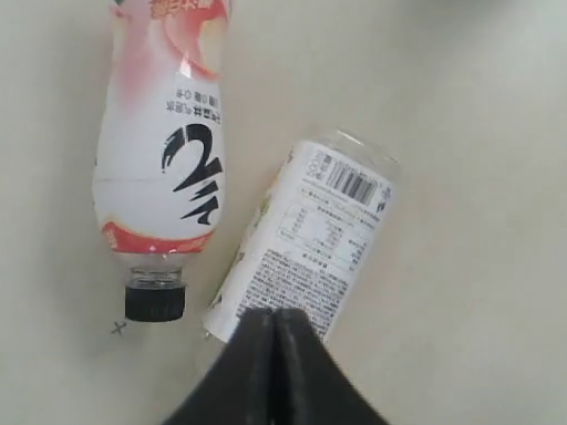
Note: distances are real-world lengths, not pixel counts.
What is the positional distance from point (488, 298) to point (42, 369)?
27.4cm

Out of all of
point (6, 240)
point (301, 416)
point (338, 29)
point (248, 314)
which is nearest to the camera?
point (301, 416)

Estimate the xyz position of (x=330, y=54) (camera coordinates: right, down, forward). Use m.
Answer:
(0.030, -0.099, 0.342)

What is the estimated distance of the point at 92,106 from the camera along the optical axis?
1.024ft

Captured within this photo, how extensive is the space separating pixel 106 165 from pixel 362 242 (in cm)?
13.2

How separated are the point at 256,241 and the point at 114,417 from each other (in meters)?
0.14

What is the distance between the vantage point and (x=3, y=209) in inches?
11.86

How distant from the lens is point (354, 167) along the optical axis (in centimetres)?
27.6

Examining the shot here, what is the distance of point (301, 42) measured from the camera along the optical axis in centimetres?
33.9

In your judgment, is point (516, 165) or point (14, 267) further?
point (516, 165)

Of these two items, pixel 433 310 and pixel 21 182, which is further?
pixel 433 310

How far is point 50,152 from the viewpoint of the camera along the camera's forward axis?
1.007 ft

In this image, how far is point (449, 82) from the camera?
358 mm

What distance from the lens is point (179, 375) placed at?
1.046 ft

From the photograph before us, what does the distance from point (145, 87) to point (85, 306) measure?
132mm

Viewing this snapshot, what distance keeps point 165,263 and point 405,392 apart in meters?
0.18

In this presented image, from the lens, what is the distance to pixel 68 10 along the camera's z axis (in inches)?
12.21

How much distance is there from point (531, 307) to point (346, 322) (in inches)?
4.99

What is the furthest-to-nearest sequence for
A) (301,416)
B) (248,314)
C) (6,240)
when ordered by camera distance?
(6,240) → (248,314) → (301,416)

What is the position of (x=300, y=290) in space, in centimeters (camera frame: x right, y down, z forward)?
(0.8, 3.8, 26.9)

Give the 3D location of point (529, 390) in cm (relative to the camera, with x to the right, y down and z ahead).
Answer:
(16.0, 11.6, 36.4)

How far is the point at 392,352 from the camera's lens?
0.35 meters

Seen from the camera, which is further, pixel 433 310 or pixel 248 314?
pixel 433 310
